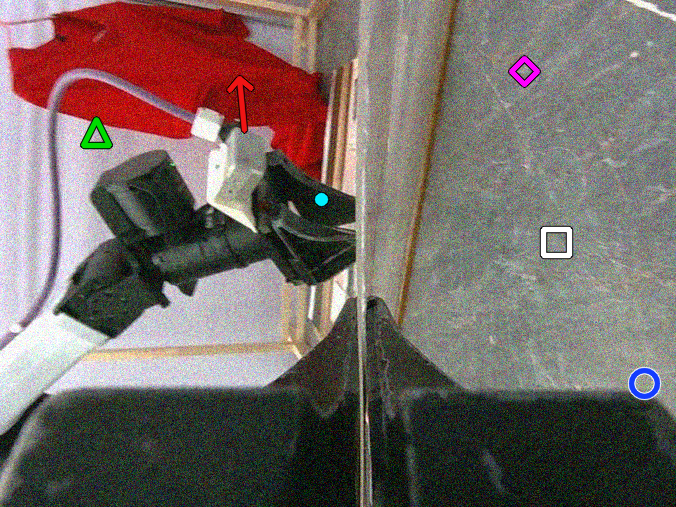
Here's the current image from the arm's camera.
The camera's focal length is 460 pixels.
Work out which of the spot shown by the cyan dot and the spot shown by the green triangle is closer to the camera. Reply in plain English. The spot shown by the cyan dot is closer.
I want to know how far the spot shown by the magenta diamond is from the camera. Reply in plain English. Around 10.0 inches.
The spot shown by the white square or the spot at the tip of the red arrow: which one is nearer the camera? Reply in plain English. It looks like the spot shown by the white square is nearer.
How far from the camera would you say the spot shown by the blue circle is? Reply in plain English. The spot shown by the blue circle sits about 6.8 inches away.
